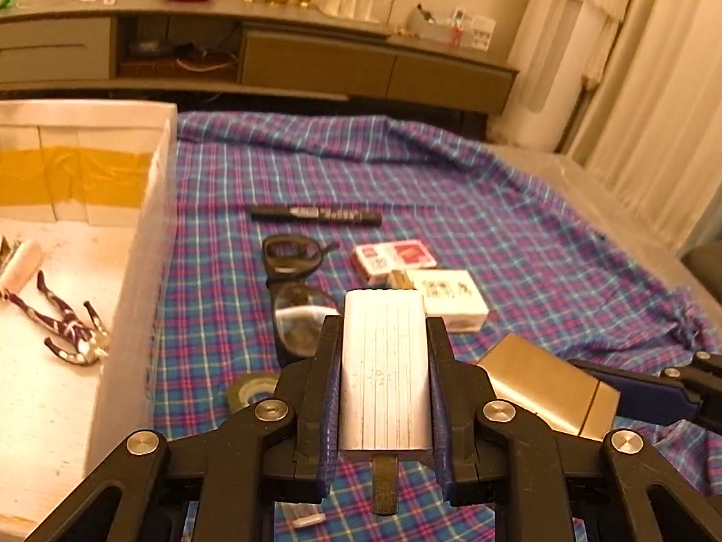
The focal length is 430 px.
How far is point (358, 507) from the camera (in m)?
0.209
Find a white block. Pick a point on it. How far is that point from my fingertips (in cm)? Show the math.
Where the fingertips would meet: at (378, 330), depth ≈ 13.1 cm
White block: at (384, 369), depth ≈ 9.5 cm
Ahead = object depth - fingertip depth = 9.5 - 13.1 = -3.6 cm
Right of the fingertips ≈ 0.1 cm
Down from the fingertips ≈ 0.0 cm
Distance = √(ahead² + right² + down²) = √((-3.6)² + 0.1² + 0.0²) = 3.6 cm
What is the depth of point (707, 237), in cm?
135.5
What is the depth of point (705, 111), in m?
1.315
